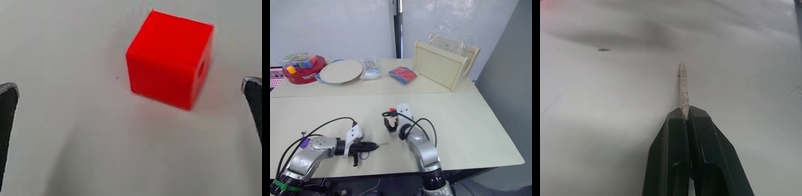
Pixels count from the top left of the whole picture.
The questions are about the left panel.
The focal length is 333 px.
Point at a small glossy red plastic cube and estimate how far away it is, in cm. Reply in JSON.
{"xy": [169, 57], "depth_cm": 12.8}
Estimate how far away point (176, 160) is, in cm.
12.7
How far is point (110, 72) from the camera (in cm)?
16.3
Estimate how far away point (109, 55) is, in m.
0.170
